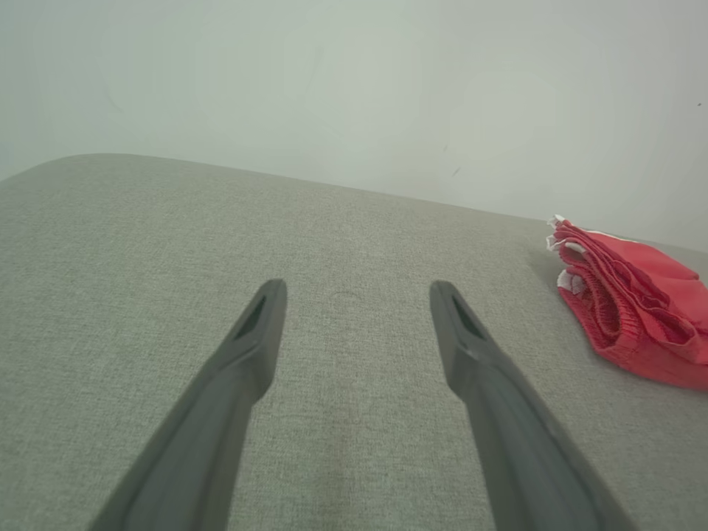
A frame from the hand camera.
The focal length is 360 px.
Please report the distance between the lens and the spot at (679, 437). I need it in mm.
220 mm or so.
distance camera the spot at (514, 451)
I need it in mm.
61 mm, roughly.
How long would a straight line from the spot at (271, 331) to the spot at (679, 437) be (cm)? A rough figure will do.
It comes to 29 cm.
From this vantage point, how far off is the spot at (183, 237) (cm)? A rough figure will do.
29 cm.
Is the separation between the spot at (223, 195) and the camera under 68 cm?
Yes
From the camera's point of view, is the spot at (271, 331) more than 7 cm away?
Yes
